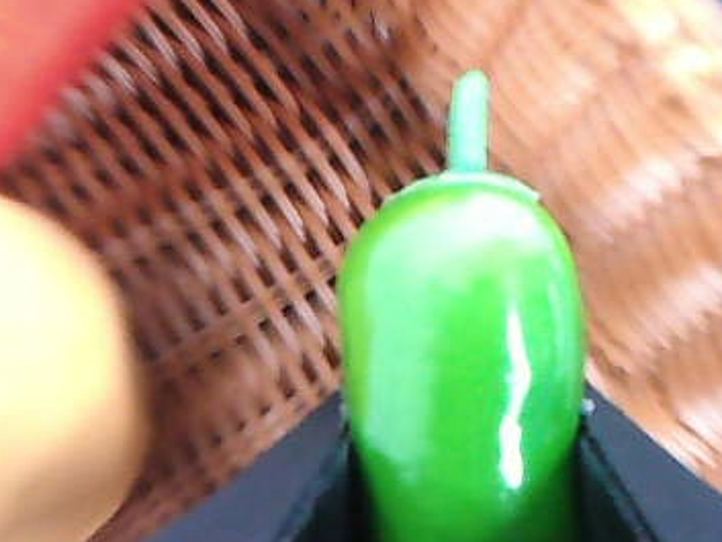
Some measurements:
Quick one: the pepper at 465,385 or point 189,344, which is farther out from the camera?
Point 189,344, by depth.
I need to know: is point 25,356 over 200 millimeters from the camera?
No
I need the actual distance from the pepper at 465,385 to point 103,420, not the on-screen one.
roughly 89 millimeters
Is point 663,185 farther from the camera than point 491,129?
No
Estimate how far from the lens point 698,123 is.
About 146 millimeters.
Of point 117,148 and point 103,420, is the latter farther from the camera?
No
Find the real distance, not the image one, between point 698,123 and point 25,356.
I'd say 113 millimeters.
